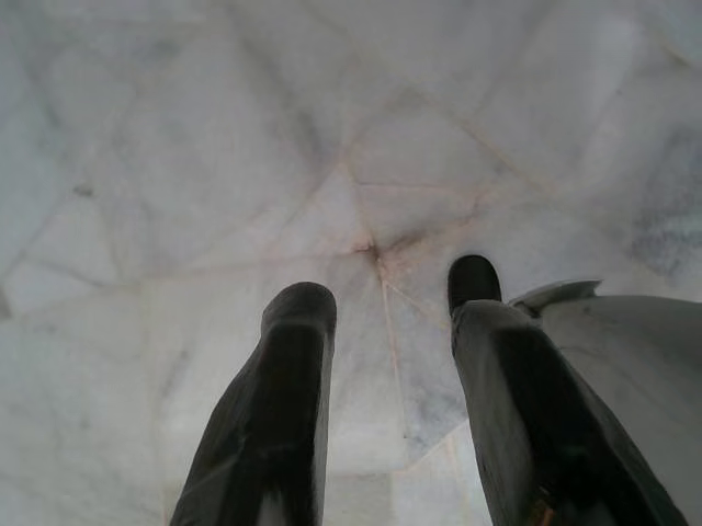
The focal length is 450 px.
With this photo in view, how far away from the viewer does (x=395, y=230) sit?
25.42 inches

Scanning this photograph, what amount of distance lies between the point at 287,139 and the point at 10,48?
1.795 ft

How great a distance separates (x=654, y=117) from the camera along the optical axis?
2.027 ft

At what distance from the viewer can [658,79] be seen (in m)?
0.62

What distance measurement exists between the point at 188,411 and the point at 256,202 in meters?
0.34

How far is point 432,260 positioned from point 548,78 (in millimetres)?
307

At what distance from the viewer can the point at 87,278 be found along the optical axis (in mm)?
702

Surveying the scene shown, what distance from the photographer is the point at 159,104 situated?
69.1 cm

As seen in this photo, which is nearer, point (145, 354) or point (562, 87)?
point (562, 87)

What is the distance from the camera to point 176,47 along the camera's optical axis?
2.257 feet

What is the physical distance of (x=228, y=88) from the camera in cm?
67.5

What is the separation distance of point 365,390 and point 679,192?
52.1cm

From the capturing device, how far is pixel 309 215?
660 mm

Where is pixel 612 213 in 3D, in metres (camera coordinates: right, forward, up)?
(0.361, 0.620, 0.073)

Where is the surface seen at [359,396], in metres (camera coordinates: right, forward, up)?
(0.007, 0.649, -0.191)

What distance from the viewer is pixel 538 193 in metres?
0.63

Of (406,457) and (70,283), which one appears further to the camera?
(70,283)

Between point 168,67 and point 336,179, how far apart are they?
32.2 centimetres

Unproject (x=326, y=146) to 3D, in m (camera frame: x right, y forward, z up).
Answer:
(-0.042, 0.658, 0.175)

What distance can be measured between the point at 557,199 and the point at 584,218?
0.04 metres

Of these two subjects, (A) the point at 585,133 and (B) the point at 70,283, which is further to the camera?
(B) the point at 70,283
